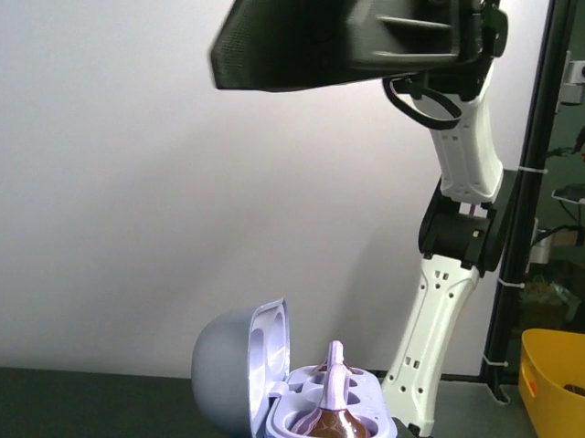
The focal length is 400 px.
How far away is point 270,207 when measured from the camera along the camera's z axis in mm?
701

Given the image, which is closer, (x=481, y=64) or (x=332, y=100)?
(x=481, y=64)

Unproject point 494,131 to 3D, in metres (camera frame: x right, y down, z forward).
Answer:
(0.339, -0.147, 0.641)

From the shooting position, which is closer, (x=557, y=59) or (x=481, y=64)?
(x=481, y=64)

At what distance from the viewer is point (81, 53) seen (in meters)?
0.667

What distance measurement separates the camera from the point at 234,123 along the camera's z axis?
26.58 inches

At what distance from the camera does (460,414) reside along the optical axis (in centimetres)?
64.6

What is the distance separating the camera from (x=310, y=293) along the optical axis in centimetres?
73.0

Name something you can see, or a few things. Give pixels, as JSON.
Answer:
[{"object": "case", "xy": [239, 383]}, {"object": "lavender-stemmed bud", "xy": [335, 401]}]

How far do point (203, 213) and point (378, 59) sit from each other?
0.610m

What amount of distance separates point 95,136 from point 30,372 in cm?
43.2

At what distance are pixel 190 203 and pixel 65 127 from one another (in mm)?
238

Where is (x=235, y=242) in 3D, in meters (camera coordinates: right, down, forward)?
(-0.100, 0.042, 0.718)

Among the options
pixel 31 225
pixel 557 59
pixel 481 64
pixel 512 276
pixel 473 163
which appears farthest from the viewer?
pixel 31 225

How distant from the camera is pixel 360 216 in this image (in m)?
0.695

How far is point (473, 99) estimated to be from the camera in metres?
0.317

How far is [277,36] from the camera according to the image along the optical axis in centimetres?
14.8

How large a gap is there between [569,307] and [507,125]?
2.653 metres
